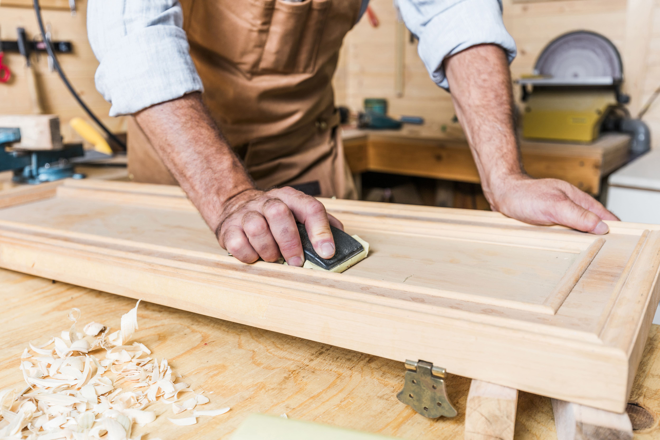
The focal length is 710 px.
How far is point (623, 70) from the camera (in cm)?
242.6
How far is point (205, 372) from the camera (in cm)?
106.1
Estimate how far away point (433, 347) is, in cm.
97.2
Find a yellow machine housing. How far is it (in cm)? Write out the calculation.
Location: (566, 113)
Endpoints: (522, 121), (618, 104)
Size in the image = √((618 − 522)² + (121 − 104)²) = 97 px
Actual size ≈ 32.0 cm
Depth = focal length × actual size ÷ size in the image = 710 × 32.0 ÷ 97 = 234.2 cm
